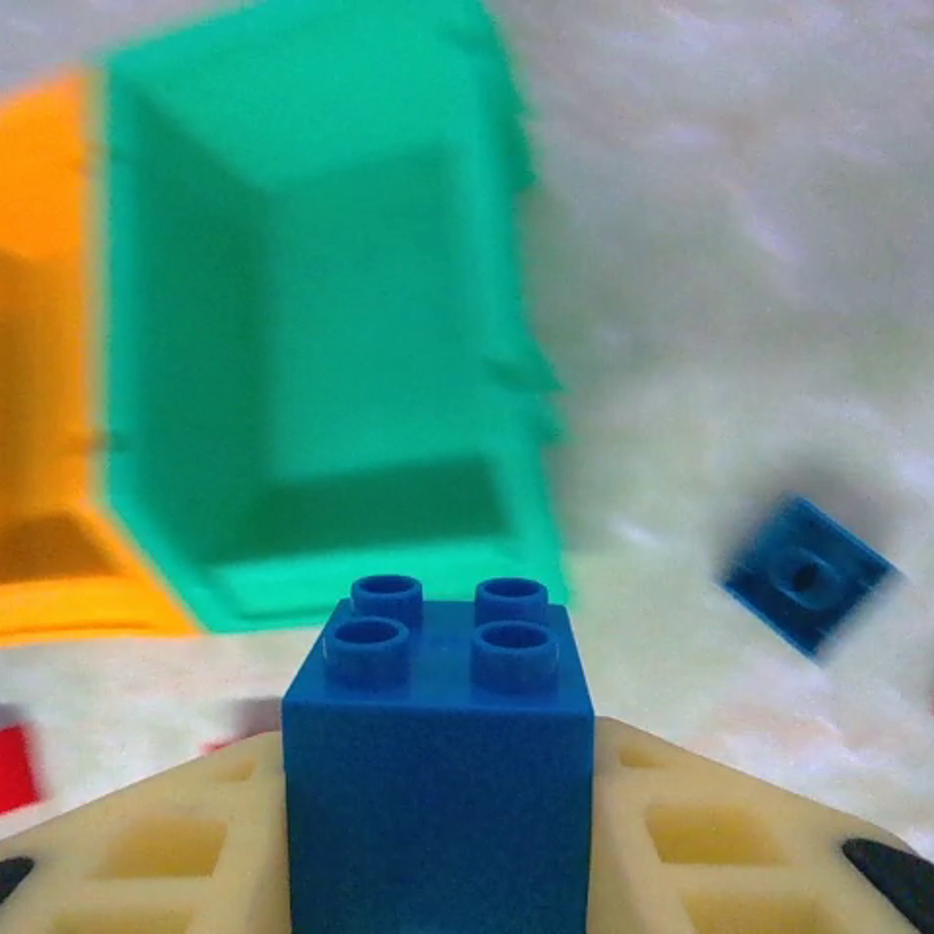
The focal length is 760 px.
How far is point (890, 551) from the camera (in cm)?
21.1
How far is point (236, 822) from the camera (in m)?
0.07
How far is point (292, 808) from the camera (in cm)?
7.3
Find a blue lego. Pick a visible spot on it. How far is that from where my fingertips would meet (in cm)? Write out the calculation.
Where the fingertips would meet: at (434, 765), depth ≈ 9.3 cm
Blue lego: at (438, 720), depth ≈ 7.2 cm
Ahead = object depth - fingertip depth = 7.2 - 9.3 = -2.1 cm
Right of the fingertips ≈ 0.0 cm
Down from the fingertips ≈ -1.3 cm
Total distance = √(ahead² + right² + down²) = √((-2.1)² + 0.0² + (-1.3)²) = 2.5 cm
